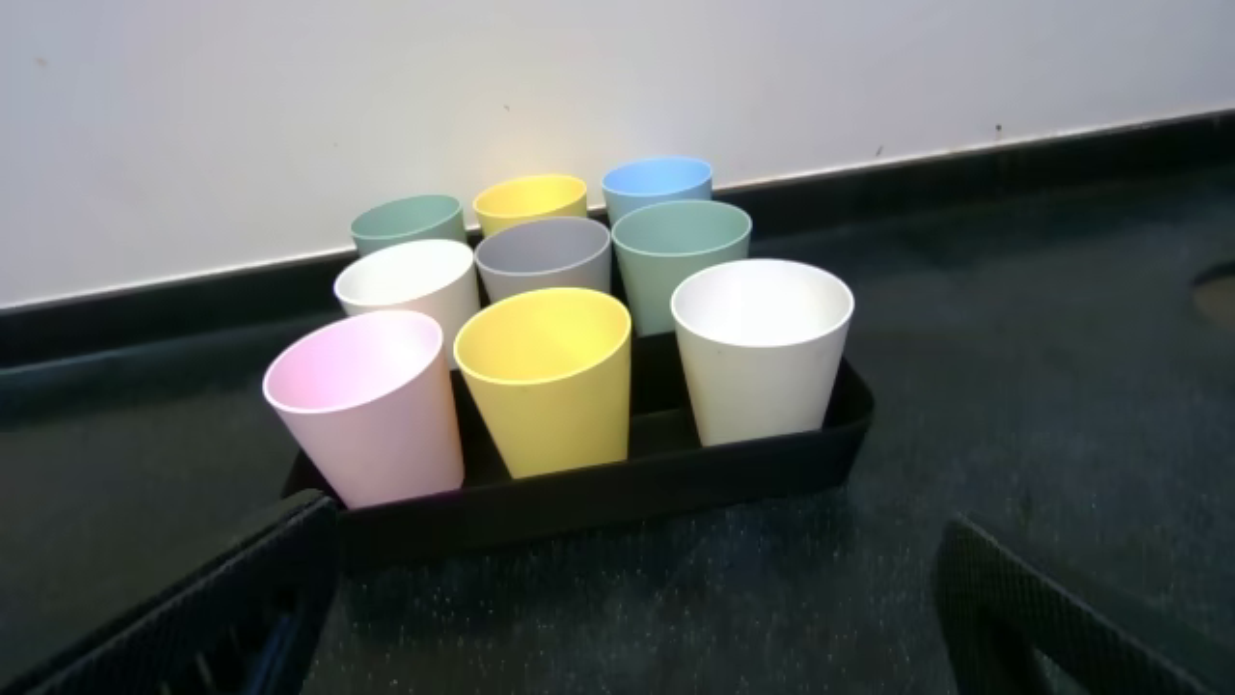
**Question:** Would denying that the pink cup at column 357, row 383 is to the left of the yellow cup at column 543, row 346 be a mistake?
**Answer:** yes

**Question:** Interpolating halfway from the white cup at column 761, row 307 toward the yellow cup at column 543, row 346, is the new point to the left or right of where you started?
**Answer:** left

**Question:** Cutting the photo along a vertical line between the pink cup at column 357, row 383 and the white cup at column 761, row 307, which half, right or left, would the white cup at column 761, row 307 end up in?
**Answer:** right

